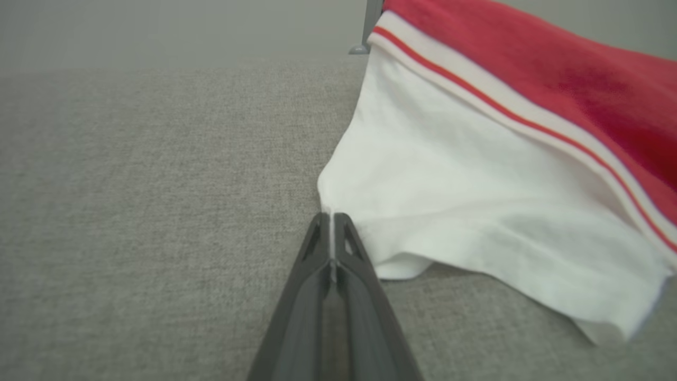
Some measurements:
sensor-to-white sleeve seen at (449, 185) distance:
11.2 cm
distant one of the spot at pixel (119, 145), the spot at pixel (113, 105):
the spot at pixel (113, 105)
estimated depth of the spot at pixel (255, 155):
12.1 cm
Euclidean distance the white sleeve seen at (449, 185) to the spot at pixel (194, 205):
10.6 cm
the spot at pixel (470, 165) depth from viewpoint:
11.6 cm
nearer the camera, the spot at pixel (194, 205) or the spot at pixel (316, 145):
the spot at pixel (194, 205)
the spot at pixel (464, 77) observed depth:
11.9 cm
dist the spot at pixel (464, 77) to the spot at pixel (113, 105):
19.3 cm
